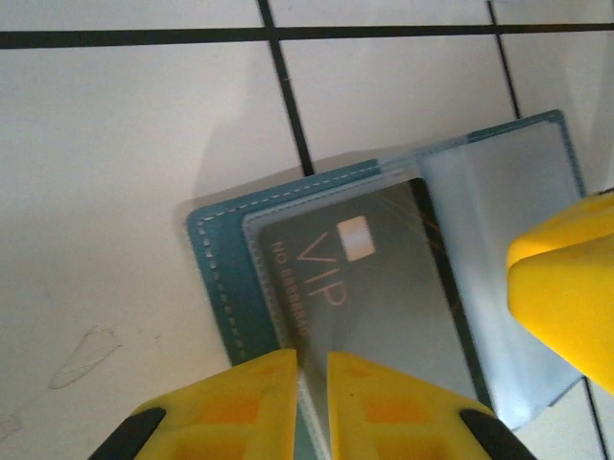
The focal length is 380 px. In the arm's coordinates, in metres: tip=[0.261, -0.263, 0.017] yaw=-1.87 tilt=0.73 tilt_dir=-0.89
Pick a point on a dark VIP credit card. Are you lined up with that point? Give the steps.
Dark VIP credit card: pixel (355, 278)
Where the gripper would land, going straight down: (304, 367)
Gap right in the picture ≈ 0.014 m
Gap up in the picture ≈ 0.022 m
Picture right, in the arm's axes = (cos(yaw), sin(yaw)) = (cos(-1.87), sin(-1.87)) = (-0.295, -0.956)
Picture up, in the arm's axes = (-sin(yaw), cos(yaw)) = (0.956, -0.295)
Move = gap right × picture right + gap up × picture up = 0.014 × (-0.295, -0.956) + 0.022 × (0.956, -0.295) = (0.017, -0.020) m
Target = tip + move = (0.261, -0.263) + (0.017, -0.020) = (0.278, -0.283) m
Distance to move = √(0.017² + (-0.020)²) = 0.026 m
Lined up (within 0.02 m)? 0.026 ≥ 0.02, so no
